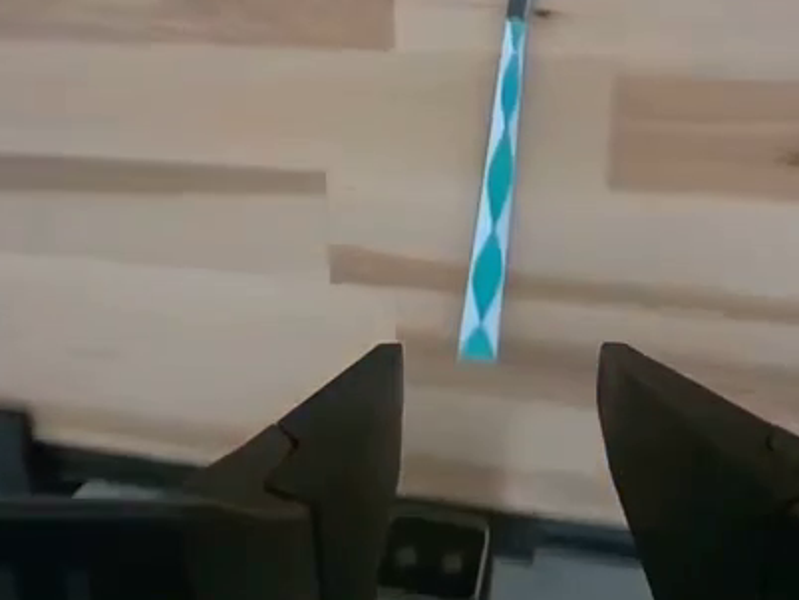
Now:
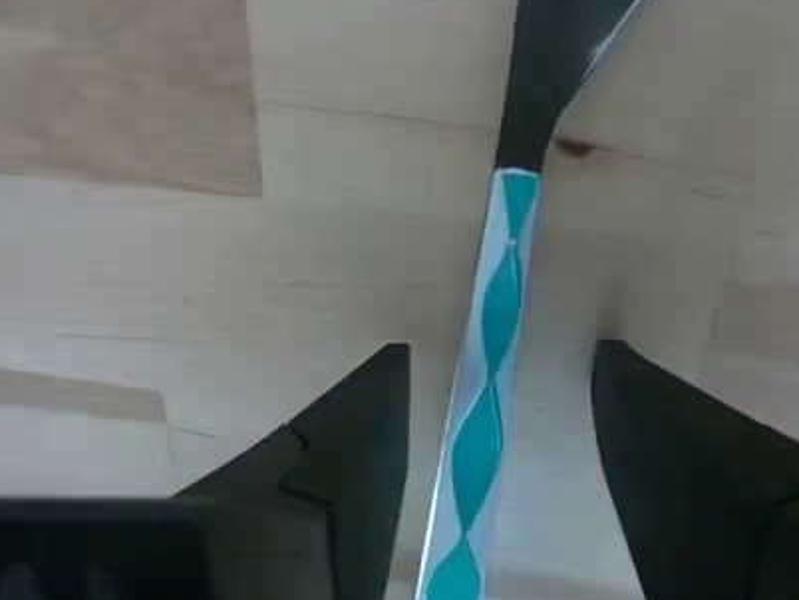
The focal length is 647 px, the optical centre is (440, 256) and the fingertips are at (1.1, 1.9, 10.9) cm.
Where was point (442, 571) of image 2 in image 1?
[483, 251]
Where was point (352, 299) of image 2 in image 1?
[437, 106]
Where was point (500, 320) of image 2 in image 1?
[510, 90]
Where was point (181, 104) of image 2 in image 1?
[356, 4]
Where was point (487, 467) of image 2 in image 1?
[505, 186]
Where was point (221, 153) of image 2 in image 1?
[373, 28]
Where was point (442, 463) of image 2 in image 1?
[483, 189]
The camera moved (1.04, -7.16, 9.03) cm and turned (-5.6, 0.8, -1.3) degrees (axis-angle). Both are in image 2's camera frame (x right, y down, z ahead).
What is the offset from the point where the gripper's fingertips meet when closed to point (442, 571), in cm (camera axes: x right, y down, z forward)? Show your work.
In image 1: (483, 251)
Lens distortion: small
With the camera's turn undone = (483, 251) rotated by (5.6, -0.8, 1.3) degrees = (475, 188)
Parallax in y = 188 - 571 = -383 px
Pixels from centre = 188 - 256 = -68 px
Depth = (focal length × move down - pixels from centre × move ahead) / parallax = (647 × (-7.16) - (-68) × 9.03) / (-383) = (-4632.52 - (-614.04)) / (-383) = -4018.48 / (-383) = 10.5 cm
Right of the camera = (x - centre x) × depth / focal length = (442 - 440) × 10.5 / 647 = 0.0 cm
Down from the camera = (y - centre y) × depth / focal length = (571 - 256) × 10.5 / 647 = 5.1 cm
Offset = (right, down, depth) - fingertips = (0.0, 5.1, 10.5) - (1.1, 1.9, 10.9) = (-1.1, 3.2, -0.4) cm
Between the fingers? no
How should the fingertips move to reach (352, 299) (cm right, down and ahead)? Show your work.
In image 1: (437, 106)
Lens distortion: small
With the camera's turn undone = (437, 106) rotated by (5.6, -0.8, 1.3) degrees = (432, 37)
Parallax in y = 37 - 299 = -262 px
Pixels from centre = 37 - 256 = -219 px
Depth = (focal length × move down - pixels from centre × move ahead) / parallax = (647 × (-7.16) - (-219) × 9.03) / (-262) = (-4632.52 - (-1977.57)) / (-262) = -2654.95 / (-262) = 10.1 cm
Right of the camera = (x - centre x) × depth / focal length = (352 - 440) × 10.1 / 647 = -1.4 cm
Down from the camera = (y - centre y) × depth / focal length = (299 - 256) × 10.1 / 647 = 0.7 cm
Offset = (right, down, depth) - fingertips = (-1.4, 0.7, 10.1) - (1.1, 1.9, 10.9) = (-2.5, -1.2, -0.8) cm
Between the fingers? maybe
